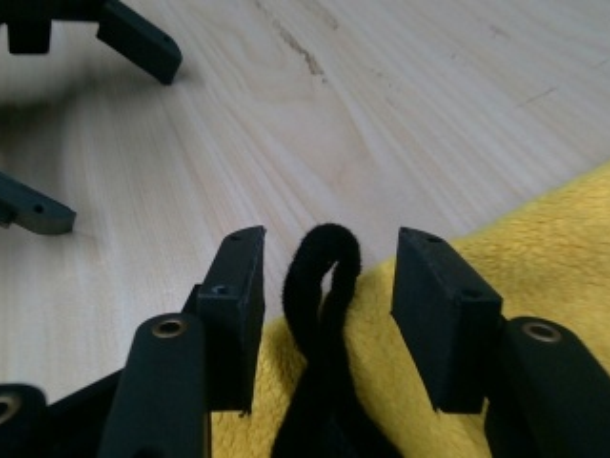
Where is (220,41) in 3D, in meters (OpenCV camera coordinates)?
(-0.048, -0.106, 0.232)

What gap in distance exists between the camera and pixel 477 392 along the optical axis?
73mm

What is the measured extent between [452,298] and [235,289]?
0.037 m

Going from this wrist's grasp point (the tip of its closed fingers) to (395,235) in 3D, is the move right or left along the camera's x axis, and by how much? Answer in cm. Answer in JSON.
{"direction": "right", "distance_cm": 2.7}

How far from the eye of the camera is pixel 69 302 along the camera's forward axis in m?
0.151

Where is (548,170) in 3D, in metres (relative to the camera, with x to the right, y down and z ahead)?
(0.086, -0.021, 0.149)

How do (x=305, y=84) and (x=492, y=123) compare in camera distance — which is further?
(x=305, y=84)

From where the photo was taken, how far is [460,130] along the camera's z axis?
165mm

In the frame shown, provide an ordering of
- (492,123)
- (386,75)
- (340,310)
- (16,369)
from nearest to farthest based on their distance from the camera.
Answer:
1. (340,310)
2. (16,369)
3. (492,123)
4. (386,75)

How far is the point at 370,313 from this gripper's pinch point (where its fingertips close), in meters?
0.021

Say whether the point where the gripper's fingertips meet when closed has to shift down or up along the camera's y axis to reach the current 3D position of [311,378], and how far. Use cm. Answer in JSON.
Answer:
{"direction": "down", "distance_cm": 2.9}

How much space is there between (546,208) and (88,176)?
0.184 metres

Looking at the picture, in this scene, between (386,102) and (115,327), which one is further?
(386,102)

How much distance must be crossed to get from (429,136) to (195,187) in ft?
0.321

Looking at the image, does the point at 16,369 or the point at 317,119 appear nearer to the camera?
the point at 16,369

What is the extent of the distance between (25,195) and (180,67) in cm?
11.3

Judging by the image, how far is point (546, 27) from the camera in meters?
0.191

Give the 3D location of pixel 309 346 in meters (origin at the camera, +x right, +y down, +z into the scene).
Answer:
(0.001, 0.029, 0.102)

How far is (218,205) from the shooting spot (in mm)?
165

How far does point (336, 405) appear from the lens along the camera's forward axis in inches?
3.69

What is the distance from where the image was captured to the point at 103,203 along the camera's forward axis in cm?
17.7

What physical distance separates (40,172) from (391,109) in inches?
6.62

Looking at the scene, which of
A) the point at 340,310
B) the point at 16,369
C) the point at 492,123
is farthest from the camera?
the point at 492,123

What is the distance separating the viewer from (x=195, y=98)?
0.207 meters

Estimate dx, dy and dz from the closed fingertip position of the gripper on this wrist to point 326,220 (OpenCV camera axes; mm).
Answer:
(3, -10, 40)

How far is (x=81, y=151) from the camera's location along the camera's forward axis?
200mm

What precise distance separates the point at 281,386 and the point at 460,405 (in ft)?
0.136
